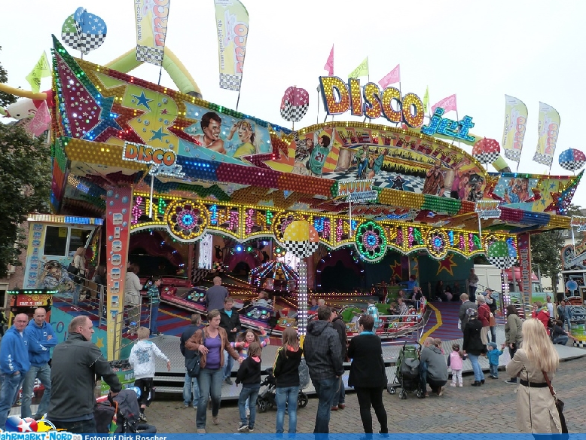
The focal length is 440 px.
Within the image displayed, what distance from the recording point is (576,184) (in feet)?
56.9

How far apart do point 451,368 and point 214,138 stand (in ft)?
24.1

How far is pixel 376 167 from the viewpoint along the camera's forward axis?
14.1 m

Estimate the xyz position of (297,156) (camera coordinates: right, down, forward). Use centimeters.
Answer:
(14, -182, 1259)

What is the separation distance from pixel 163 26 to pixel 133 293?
19.3 feet

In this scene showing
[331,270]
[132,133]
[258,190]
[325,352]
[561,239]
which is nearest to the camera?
[325,352]

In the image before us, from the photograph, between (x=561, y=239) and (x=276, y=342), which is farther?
(x=561, y=239)

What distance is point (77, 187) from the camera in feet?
33.5

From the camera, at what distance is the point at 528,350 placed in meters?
4.15

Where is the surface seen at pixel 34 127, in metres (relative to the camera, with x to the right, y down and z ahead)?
(-6.58, -2.35, 11.18)

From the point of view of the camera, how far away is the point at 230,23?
35.6 ft

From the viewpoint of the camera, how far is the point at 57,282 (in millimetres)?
10198

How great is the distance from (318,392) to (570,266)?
67.5ft

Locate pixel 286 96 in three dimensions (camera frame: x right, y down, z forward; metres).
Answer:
(-0.18, -3.47, 12.41)

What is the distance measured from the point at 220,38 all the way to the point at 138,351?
787cm

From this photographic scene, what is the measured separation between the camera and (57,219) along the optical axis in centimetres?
1058

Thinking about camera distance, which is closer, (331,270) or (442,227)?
(442,227)

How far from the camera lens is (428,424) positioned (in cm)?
624

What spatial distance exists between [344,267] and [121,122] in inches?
576

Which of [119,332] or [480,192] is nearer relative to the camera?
[119,332]

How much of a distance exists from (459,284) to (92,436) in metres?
20.2

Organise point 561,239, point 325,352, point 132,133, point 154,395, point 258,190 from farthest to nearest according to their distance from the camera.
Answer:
point 561,239, point 258,190, point 132,133, point 154,395, point 325,352

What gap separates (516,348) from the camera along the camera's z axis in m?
9.37
